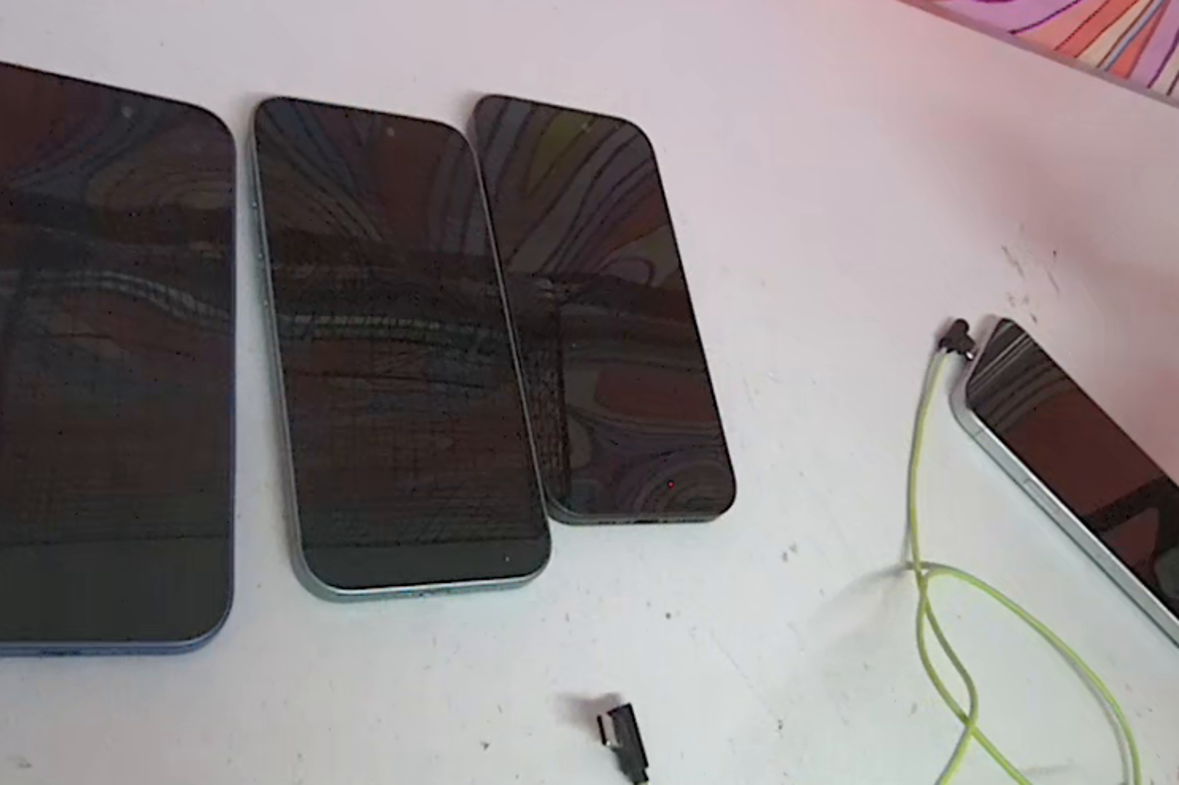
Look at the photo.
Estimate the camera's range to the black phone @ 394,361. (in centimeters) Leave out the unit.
30.3
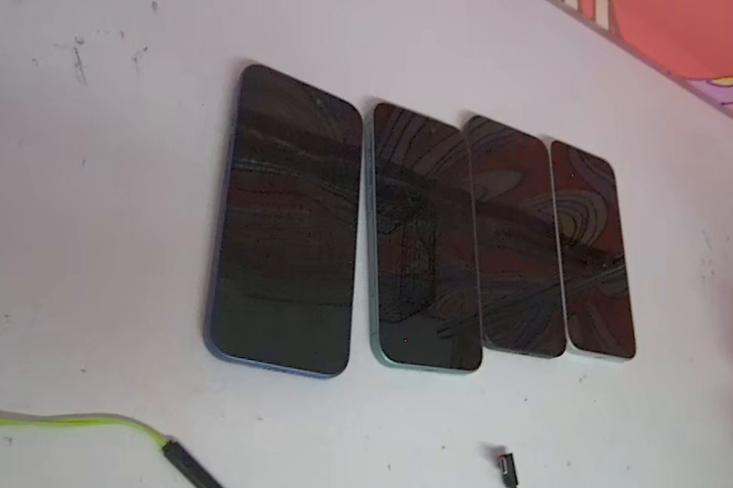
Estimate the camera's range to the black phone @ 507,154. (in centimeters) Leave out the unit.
40.7
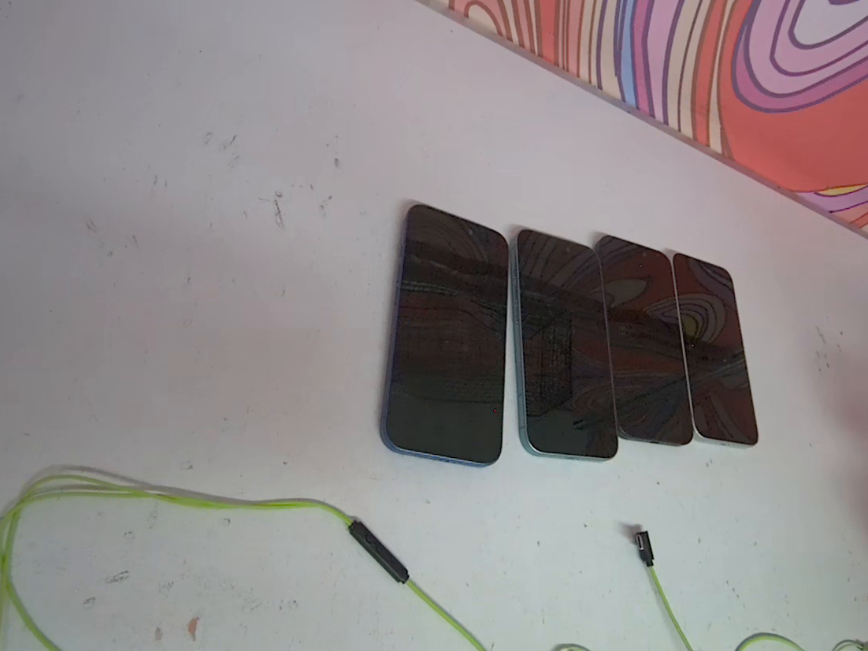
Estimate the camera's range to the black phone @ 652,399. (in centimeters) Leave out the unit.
37.6
